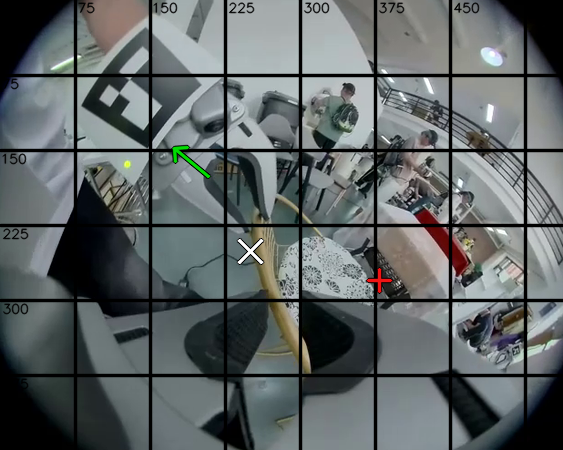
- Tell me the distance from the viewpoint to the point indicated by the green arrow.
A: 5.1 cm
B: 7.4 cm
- B
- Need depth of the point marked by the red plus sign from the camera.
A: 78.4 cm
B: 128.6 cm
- A
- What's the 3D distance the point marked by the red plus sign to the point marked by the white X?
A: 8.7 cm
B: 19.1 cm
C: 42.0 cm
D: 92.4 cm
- D
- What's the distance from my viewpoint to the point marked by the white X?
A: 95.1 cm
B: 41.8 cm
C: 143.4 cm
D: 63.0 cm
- A
